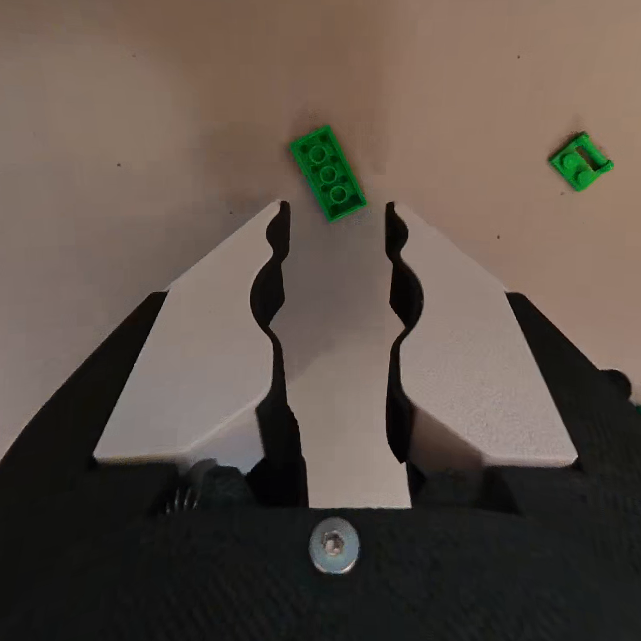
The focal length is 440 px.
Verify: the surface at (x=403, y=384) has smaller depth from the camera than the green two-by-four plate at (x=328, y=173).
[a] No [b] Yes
b
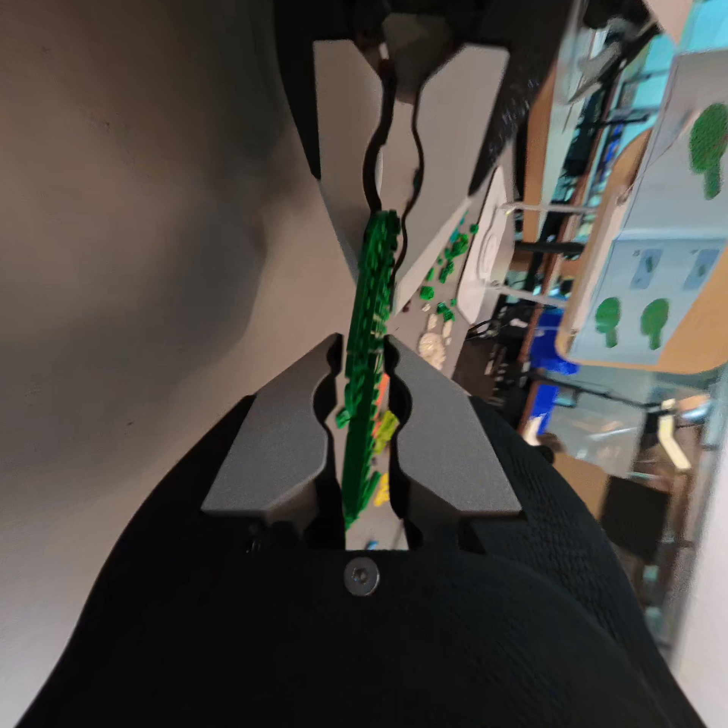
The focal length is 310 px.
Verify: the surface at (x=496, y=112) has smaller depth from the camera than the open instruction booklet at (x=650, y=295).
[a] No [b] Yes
b
